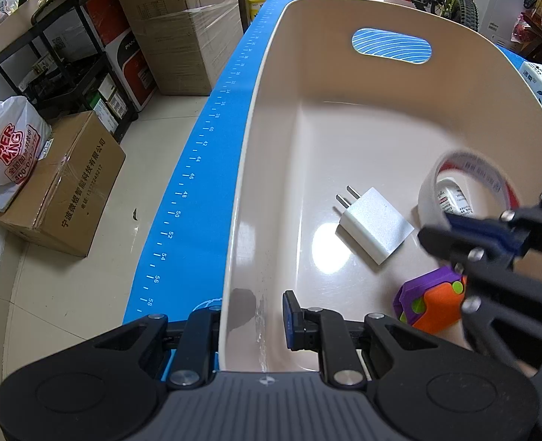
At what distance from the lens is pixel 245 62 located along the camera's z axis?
1.044 feet

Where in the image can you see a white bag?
[2,150]

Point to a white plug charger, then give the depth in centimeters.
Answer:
(375, 224), 19.3 centimeters

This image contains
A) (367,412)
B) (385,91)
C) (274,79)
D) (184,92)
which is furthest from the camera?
(184,92)

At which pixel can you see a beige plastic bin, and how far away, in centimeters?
[304, 97], 26.5 centimeters

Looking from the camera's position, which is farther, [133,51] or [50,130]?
[133,51]

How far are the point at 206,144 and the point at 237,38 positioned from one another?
0.983 metres

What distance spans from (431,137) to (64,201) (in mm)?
812

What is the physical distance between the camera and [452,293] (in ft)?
0.545

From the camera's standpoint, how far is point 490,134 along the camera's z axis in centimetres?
19.5

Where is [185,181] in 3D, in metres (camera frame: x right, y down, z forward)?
(-0.077, -0.035, 0.240)

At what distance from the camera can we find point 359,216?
0.644ft

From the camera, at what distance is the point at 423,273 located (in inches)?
7.67

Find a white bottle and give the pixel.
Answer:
(454, 198)

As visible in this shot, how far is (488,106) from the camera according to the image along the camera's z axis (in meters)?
0.188

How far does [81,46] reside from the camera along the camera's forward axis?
0.624 m

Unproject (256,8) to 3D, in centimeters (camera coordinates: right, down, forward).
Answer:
(-6.8, -101.3, 105.3)

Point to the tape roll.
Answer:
[465,176]

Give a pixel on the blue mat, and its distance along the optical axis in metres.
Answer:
(192, 172), 0.244 metres

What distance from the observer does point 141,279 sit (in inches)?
8.03

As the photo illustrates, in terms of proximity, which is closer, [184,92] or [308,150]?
[308,150]

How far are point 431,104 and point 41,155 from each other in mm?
960

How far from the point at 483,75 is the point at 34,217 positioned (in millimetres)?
889
